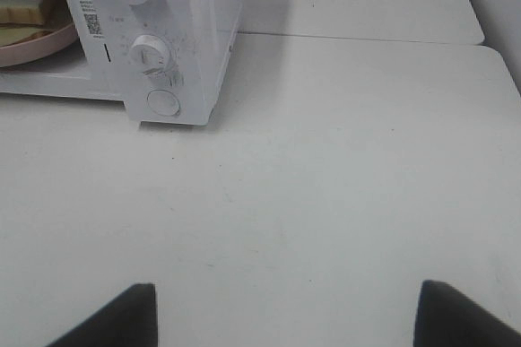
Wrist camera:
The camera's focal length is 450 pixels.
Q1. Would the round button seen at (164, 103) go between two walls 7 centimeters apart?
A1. yes

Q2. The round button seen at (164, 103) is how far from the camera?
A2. 50.7 centimeters

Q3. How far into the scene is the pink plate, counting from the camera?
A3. 51.2 centimeters

